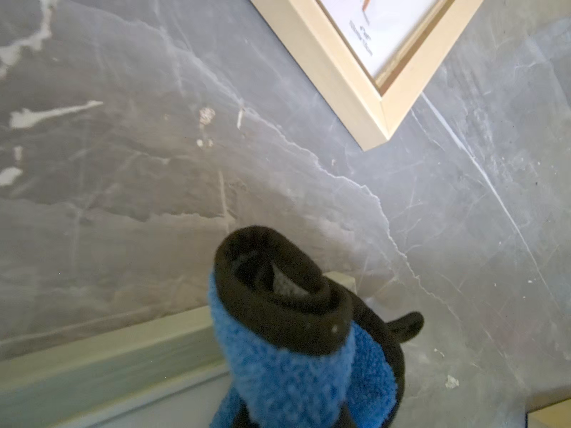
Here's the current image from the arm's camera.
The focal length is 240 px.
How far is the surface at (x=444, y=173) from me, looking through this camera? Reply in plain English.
Somewhere near 7.1 inches.
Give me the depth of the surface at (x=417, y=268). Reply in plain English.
I'd say 6.6 inches.
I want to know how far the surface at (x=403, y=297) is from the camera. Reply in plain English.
I'd say 6.3 inches.
